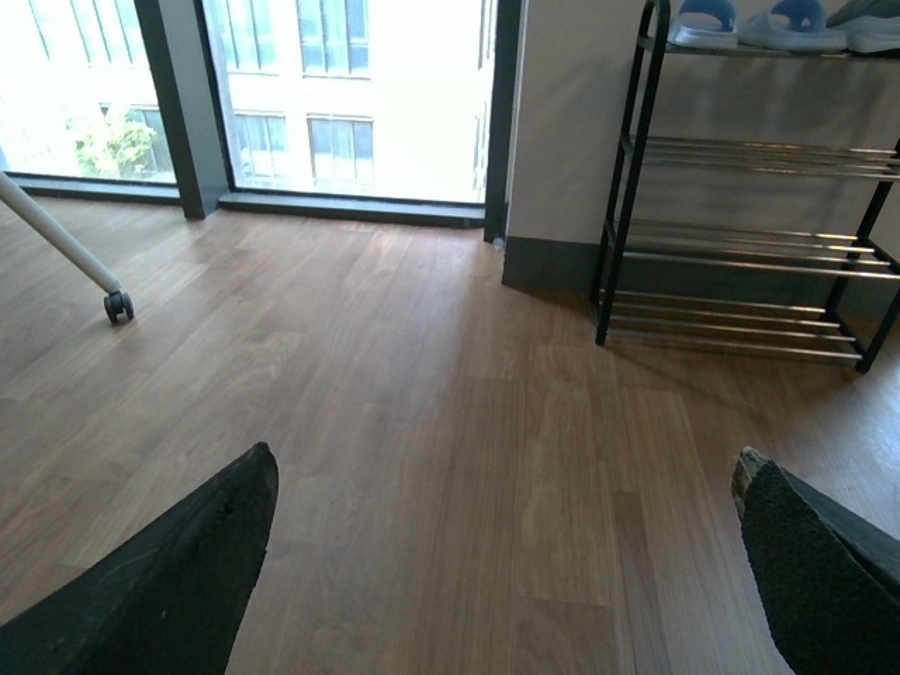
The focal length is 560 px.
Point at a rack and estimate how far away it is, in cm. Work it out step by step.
Pixel: (864, 162)
Edge pixels: (614, 168), (877, 215)
Apparent size = √((877 − 614)² + (215 − 168)²) = 267 px
Real size ≈ 49.8 cm
Distance = focal length × real size / apparent size = 560 × 49.8 / 267 = 104.4 cm
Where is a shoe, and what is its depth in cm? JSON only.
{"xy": [792, 27], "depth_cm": 83.8}
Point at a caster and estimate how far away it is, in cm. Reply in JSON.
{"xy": [117, 303], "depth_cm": 110.2}
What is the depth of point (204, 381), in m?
0.931
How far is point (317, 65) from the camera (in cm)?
152.1
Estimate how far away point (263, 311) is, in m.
1.145
